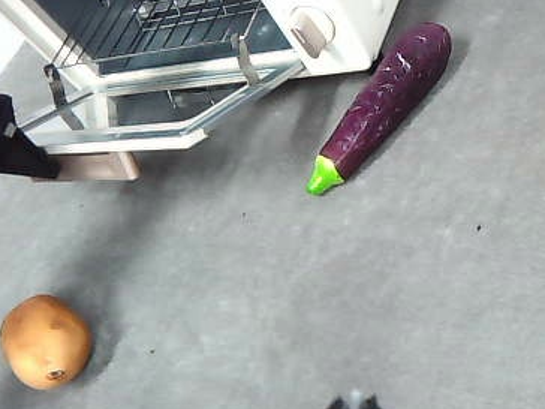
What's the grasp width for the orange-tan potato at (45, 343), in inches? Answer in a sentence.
The width of the orange-tan potato at (45, 343) is 3.0 in.

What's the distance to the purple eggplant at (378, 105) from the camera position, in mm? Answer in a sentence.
Seen from the camera, the purple eggplant at (378, 105) lies at a depth of 525 mm.

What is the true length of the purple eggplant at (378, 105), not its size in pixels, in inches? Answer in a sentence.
The actual length of the purple eggplant at (378, 105) is close to 6.6 in.

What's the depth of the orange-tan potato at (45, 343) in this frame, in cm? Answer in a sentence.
The orange-tan potato at (45, 343) has a depth from the camera of 52.3 cm.

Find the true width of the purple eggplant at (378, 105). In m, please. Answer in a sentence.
The real-world width of the purple eggplant at (378, 105) is close to 0.040 m.

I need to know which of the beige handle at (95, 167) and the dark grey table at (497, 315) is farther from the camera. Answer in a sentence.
Measured from the camera, the farther of the beige handle at (95, 167) and the dark grey table at (497, 315) is the beige handle.

